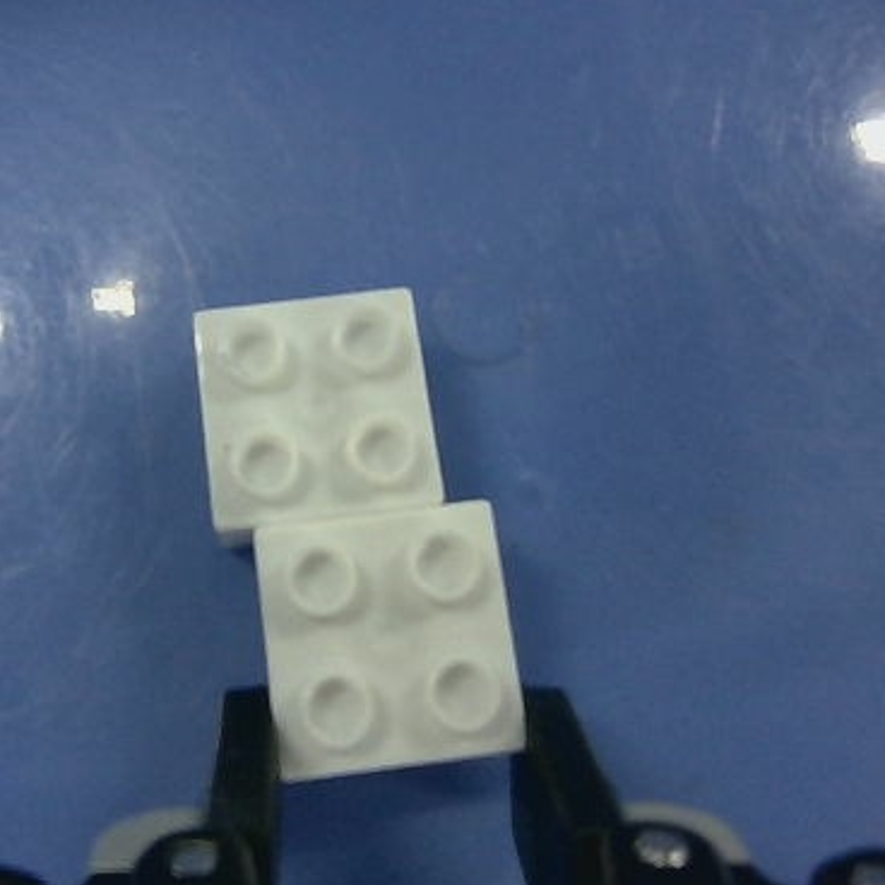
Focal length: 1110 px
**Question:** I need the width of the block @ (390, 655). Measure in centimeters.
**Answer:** 3.2

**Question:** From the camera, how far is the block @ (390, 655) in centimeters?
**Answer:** 14.4

